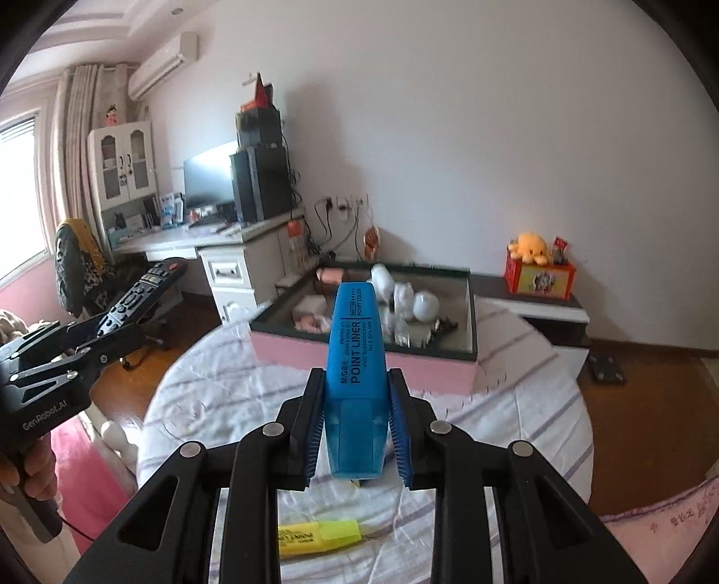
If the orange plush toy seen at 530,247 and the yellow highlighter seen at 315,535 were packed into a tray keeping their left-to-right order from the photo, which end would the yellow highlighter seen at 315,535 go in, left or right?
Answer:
Left
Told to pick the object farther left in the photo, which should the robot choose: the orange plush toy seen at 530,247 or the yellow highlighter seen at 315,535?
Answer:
The yellow highlighter
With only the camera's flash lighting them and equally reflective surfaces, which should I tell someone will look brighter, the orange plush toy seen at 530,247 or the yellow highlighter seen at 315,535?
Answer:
The yellow highlighter
